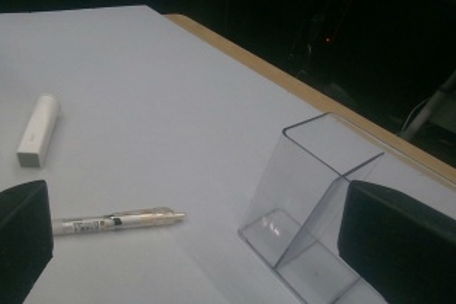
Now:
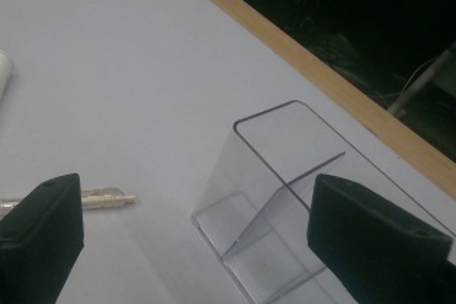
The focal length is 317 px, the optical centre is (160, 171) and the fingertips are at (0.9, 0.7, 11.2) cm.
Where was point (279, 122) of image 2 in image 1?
[320, 130]
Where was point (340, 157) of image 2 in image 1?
[382, 156]
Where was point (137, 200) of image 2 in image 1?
[185, 218]
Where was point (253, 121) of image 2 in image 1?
[299, 128]
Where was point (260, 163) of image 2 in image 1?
[314, 159]
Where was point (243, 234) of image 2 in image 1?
[290, 246]
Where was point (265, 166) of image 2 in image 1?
[318, 161]
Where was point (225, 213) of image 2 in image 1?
[269, 227]
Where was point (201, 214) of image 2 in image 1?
[247, 229]
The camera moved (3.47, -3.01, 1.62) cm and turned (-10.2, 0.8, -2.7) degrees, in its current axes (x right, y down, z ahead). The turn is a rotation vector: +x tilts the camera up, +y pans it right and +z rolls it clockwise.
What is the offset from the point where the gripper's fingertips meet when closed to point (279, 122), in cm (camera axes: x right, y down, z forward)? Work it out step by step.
In image 1: (320, 130)
Lens distortion: small
Corrected for the turn = (320, 130) rotated by (10.2, -0.8, 2.7) degrees = (324, 79)
Shift in x = 324 - 279 = 45 px
Pixels from centre = 324 - 160 = 164 px
Depth = (focal length * move right - pixels from centre * move ahead) / shift = (317 * 3.47 - 164 * 1.62) / 45 = (1099.99 - 265.68) / 45 = 834.31 / 45 = 18.5 cm
Right of the camera = (x - centre x) * depth / focal length = (279 - 160) * 18.5 / 317 = 6.9 cm
Down from the camera = (y - centre y) * depth / focal length = (122 - 171) * 18.5 / 317 = -2.9 cm
Offset = (right, down, depth) - fingertips = (6.9, -2.9, 18.5) - (0.9, 0.7, 11.2) = (6.0, -3.6, 7.3) cm
Between the fingers? no
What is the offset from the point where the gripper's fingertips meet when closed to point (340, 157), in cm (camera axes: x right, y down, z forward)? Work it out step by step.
In image 1: (382, 156)
Lens distortion: small
Corrected for the turn = (382, 156) rotated by (10.2, -0.8, 2.7) degrees = (382, 109)
Shift in y = 109 - 157 = -48 px
Pixels from centre = 109 - 171 = -62 px
Depth = (focal length * move down - pixels from centre * move ahead) / shift = (317 * (-3.01) - (-62) * 1.62) / (-48) = (-954.17 - (-100.44)) / (-48) = -853.73 / (-48) = 17.8 cm
Right of the camera = (x - centre x) * depth / focal length = (340 - 160) * 17.8 / 317 = 10.1 cm
Down from the camera = (y - centre y) * depth / focal length = (157 - 171) * 17.8 / 317 = -0.8 cm
Offset = (right, down, depth) - fingertips = (10.1, -0.8, 17.8) - (0.9, 0.7, 11.2) = (9.2, -1.5, 6.6) cm
Between the fingers? no
